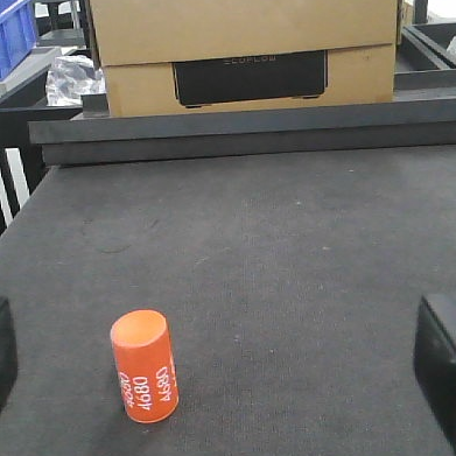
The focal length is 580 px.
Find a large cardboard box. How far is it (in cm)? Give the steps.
Location: (283, 29)
Endpoints: (97, 40), (397, 21)
Span in pixels = sqrt((397 - 97)^2 + (40 - 21)^2) = 301 px
Actual span: about 45.4 cm
Depth = focal length * actual span / span in pixels = 580 * 45.4 / 301 = 87.5 cm
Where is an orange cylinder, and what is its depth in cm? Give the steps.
Location: (141, 338)
Endpoints: (135, 310), (156, 422)
Span in pixels = sqrt((156 - 135)^2 + (422 - 310)^2) = 114 px
Actual span: about 9.0 cm
Depth = focal length * actual span / span in pixels = 580 * 9.0 / 114 = 45.8 cm
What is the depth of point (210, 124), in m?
0.92
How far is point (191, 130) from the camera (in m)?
0.92
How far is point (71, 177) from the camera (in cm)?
93.3
